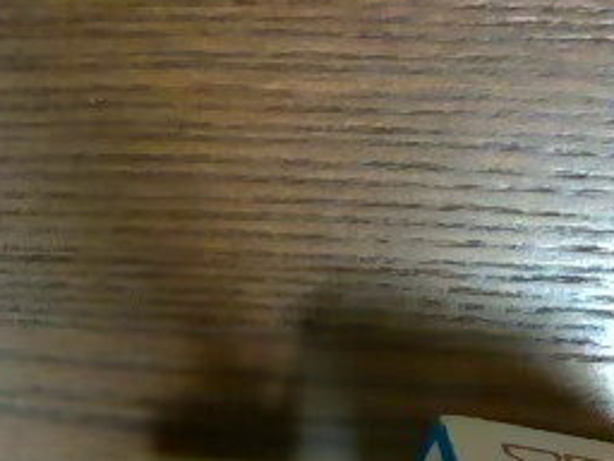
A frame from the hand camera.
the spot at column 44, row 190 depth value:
0.090 metres
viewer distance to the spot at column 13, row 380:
0.101 metres
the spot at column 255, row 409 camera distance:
0.106 metres
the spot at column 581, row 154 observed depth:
0.093 metres
